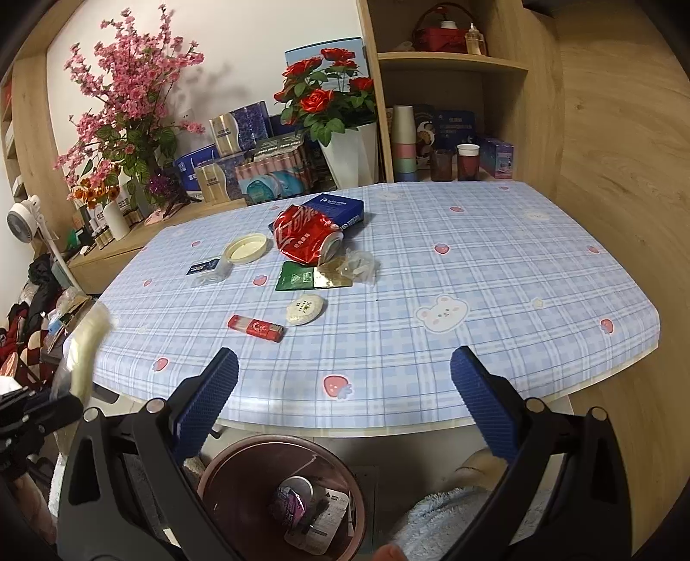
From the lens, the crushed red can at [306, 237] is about 41.4 centimetres away.
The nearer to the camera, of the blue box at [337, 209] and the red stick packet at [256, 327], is the red stick packet.
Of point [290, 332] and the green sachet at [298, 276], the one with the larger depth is the green sachet at [298, 276].
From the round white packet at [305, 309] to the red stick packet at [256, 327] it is 6.8 centimetres.
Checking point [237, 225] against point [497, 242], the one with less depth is point [497, 242].
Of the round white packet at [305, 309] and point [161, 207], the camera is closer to the round white packet at [305, 309].
